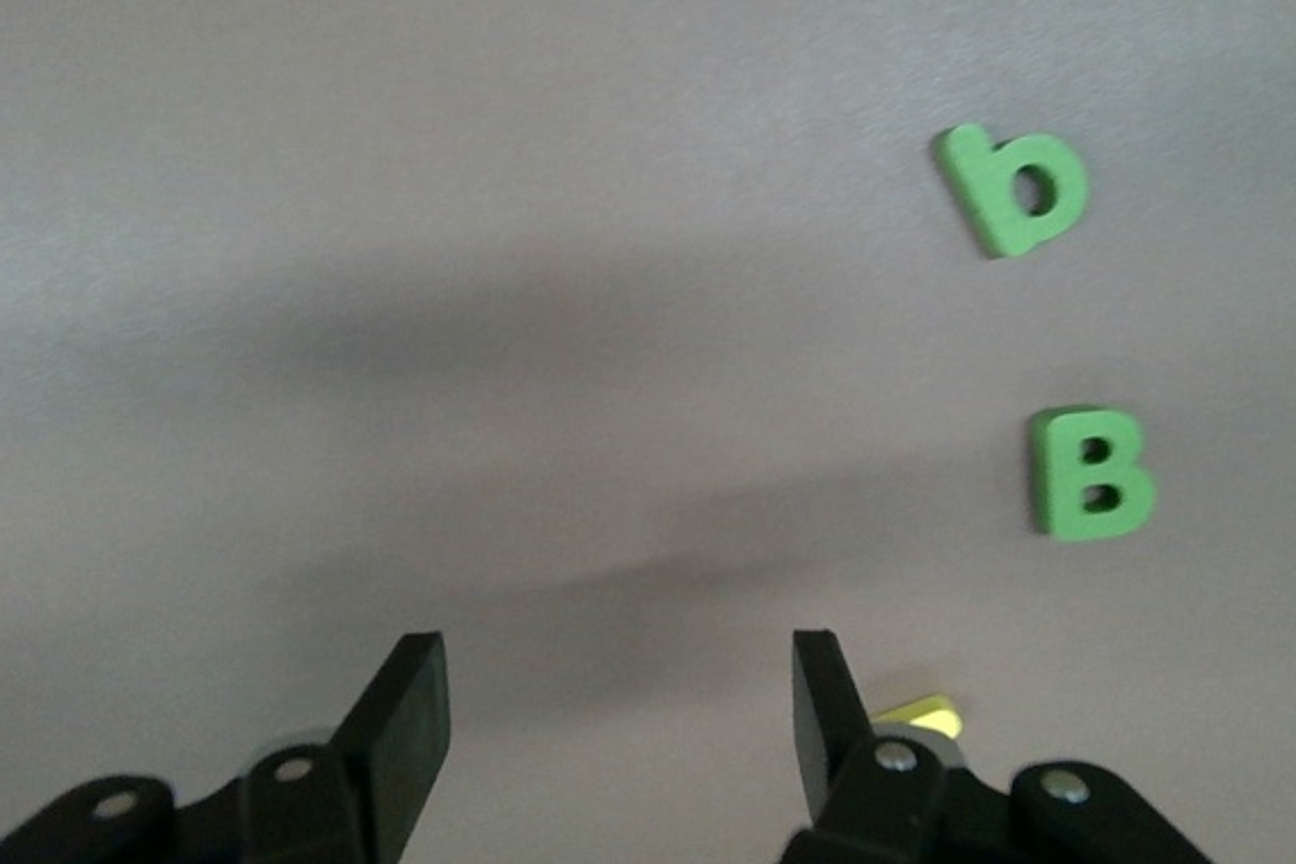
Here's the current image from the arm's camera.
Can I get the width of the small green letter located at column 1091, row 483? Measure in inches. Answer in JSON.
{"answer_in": 1.0}
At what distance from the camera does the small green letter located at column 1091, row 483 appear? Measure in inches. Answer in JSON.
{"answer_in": 8.1}
